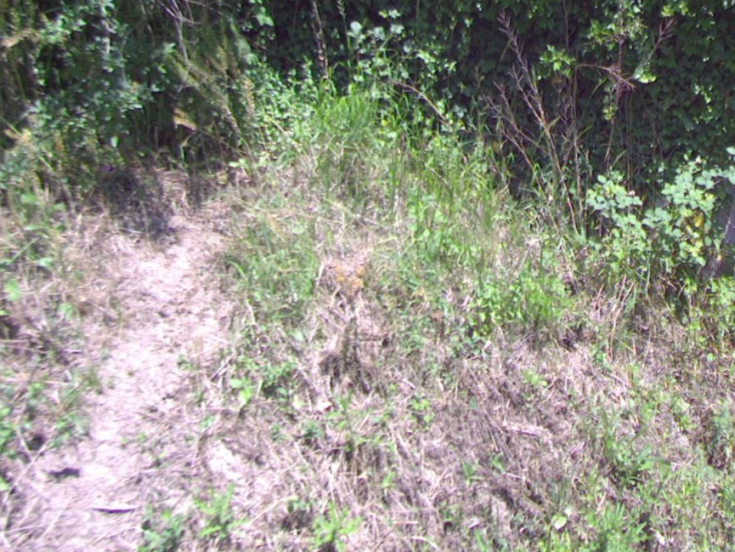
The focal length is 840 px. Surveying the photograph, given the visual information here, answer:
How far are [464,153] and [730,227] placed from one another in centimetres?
135

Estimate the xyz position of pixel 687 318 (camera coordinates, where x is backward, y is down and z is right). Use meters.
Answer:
(-3.90, 0.20, 1.53)

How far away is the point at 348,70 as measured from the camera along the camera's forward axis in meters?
4.02

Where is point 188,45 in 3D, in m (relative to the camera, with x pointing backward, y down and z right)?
(-3.39, -0.88, -0.70)

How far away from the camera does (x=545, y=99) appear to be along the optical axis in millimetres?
4110

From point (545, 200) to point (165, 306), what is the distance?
1.90 m

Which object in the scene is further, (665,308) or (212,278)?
(665,308)

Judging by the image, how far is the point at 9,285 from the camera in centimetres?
246

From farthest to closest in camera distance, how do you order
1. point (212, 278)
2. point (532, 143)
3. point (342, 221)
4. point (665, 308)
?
point (532, 143) → point (665, 308) → point (342, 221) → point (212, 278)

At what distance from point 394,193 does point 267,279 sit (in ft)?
3.20

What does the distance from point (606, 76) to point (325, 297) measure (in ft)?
6.33

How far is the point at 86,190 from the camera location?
306cm

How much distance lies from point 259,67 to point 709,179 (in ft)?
7.46

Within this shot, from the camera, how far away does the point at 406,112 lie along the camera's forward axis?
423 centimetres

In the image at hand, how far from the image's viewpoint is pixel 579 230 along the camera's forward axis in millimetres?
3963

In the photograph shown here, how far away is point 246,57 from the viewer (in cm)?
395

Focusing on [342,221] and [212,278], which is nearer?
[212,278]

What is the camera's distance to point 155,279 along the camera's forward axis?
112 inches

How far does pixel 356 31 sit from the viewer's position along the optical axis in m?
3.80

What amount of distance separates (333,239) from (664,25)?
199 centimetres

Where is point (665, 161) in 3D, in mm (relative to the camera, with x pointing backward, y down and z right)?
(-3967, -537, 1460)

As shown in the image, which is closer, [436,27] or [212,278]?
[212,278]

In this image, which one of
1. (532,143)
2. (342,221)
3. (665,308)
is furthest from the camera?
(532,143)
